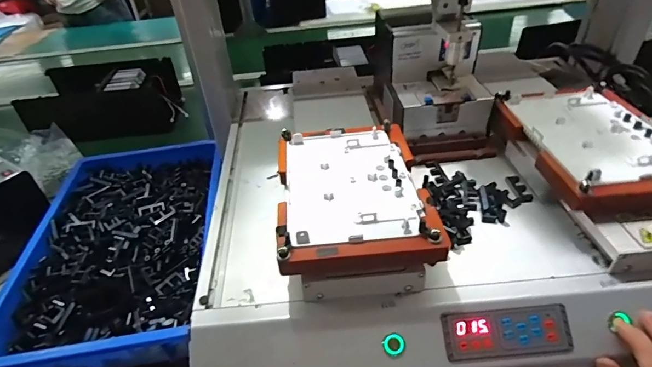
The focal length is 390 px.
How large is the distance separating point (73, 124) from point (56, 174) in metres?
0.364

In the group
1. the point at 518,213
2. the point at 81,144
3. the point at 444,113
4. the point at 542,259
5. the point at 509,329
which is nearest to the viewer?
the point at 509,329

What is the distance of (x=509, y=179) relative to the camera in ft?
1.705

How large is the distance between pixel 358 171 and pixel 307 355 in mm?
202

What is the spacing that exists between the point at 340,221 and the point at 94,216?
0.472m

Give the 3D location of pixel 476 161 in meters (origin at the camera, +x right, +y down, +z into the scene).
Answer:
(0.211, -0.031, 0.562)

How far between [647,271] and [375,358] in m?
0.277

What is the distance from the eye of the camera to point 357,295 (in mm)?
392

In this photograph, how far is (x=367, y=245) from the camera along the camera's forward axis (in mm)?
362

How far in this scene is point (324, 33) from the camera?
1657 millimetres

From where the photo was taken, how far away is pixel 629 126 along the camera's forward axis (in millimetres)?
494

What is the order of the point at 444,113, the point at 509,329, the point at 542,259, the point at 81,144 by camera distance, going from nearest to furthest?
the point at 509,329 < the point at 542,259 < the point at 444,113 < the point at 81,144

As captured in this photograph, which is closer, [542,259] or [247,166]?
[542,259]

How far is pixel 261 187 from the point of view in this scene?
54.1cm

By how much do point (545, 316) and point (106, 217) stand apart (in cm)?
62.2

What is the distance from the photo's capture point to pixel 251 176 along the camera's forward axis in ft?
1.844

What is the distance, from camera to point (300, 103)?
26.35 inches

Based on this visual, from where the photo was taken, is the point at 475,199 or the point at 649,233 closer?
the point at 649,233

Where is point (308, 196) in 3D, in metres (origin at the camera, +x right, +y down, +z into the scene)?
(-0.019, 0.015, 0.419)

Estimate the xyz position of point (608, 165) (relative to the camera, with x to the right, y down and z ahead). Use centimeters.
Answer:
(30.3, -2.0, 43.4)

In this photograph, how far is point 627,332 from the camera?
0.368 meters

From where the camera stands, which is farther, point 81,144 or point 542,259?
point 81,144

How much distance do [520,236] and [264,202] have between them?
0.311 meters
